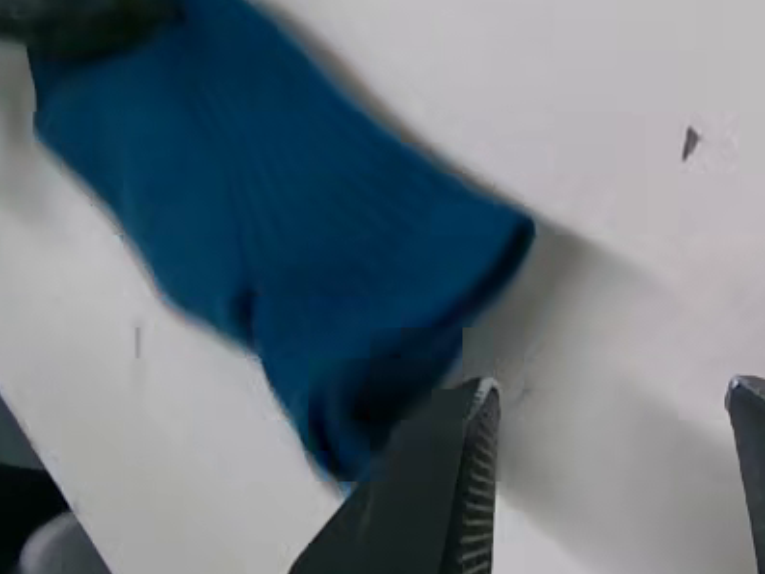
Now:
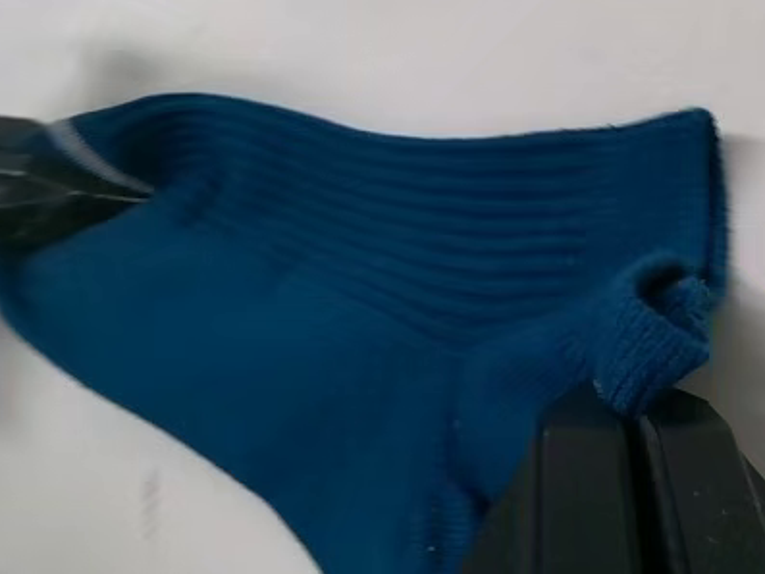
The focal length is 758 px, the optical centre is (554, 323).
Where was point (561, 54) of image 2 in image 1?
[528, 34]
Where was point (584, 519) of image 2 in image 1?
on the gripper
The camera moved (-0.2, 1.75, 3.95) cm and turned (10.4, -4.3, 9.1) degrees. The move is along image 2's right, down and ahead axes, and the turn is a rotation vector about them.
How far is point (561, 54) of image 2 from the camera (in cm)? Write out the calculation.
Match in image 1: (528, 34)
Lens distortion: small
With the camera's turn undone = (528, 34) rotated by (-10.4, 4.3, -9.1) degrees = (552, 186)
Parallax in y = 186 - 54 = 132 px
Pixels from centre = 186 - 323 = -137 px
Depth = (focal length * move down - pixels from centre * move ahead) / parallax = (758 * 1.75 - (-137) * 3.95) / 132 = (1326.5 - (-541.15)) / 132 = 1867.65 / 132 = 14.1 cm
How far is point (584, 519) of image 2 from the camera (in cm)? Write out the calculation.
Match in image 1: it moves with the camera, so can't triangulate
Depth by eye ≈ 6.5 cm
